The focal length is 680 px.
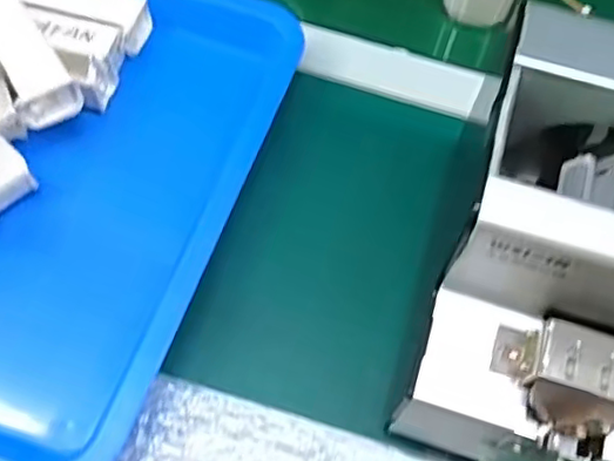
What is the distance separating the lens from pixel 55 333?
1.500 feet

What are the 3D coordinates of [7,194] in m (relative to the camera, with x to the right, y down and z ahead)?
(-0.175, -0.021, 0.395)

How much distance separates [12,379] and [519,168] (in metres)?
0.346

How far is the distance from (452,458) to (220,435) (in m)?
0.123

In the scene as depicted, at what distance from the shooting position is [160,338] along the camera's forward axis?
13.67 inches

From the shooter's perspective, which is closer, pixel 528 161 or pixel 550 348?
pixel 550 348

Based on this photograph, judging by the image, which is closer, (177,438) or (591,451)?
(591,451)

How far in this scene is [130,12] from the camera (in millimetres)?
453

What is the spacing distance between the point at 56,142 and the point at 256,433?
9.02 inches

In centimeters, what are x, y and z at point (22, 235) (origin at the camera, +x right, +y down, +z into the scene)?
(-18.0, 0.3, 42.9)

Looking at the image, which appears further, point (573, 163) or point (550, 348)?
point (573, 163)

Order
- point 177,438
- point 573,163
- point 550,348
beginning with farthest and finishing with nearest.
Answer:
point 177,438
point 573,163
point 550,348

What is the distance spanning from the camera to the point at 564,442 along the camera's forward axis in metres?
0.296

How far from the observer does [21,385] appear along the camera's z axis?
17.72 inches

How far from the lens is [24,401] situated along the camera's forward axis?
45.2 cm

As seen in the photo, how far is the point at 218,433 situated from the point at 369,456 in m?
0.079

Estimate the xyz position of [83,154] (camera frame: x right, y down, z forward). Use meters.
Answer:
(-0.149, -0.051, 0.452)

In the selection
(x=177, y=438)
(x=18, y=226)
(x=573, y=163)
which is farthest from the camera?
(x=18, y=226)

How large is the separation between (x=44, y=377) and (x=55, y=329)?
1.31 inches

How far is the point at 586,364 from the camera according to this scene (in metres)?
0.278

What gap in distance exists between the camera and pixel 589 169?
313 mm

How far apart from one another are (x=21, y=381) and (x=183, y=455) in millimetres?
161

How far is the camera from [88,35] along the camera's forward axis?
44.4 centimetres
